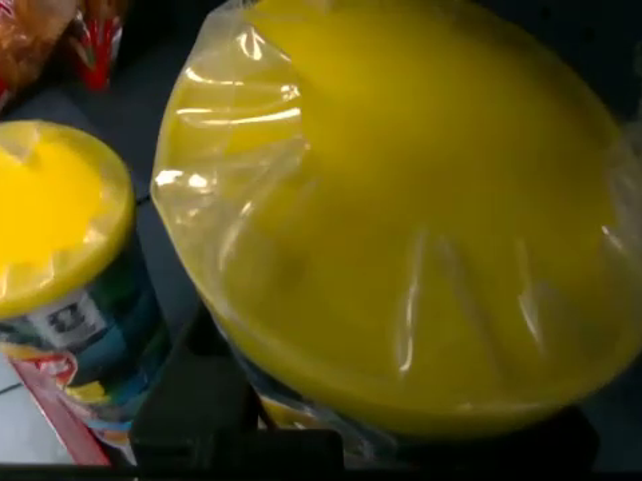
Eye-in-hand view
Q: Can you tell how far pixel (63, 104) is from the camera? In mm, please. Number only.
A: 431
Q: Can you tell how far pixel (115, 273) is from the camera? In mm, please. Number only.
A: 117
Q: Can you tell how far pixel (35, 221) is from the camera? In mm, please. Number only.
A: 112
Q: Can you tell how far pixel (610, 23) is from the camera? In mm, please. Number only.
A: 211
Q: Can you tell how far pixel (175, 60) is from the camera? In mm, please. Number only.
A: 489
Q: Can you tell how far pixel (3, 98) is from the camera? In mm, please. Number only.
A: 402
